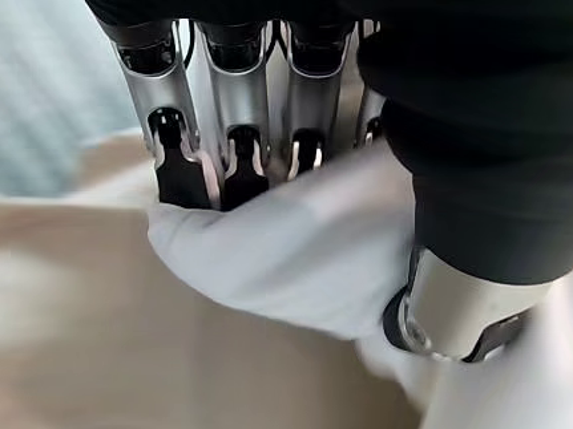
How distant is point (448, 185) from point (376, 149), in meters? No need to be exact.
0.04 metres.

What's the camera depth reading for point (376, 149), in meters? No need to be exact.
0.11 metres.

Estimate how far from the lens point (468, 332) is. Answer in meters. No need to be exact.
0.10 metres.

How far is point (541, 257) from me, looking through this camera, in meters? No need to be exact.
0.08 metres.

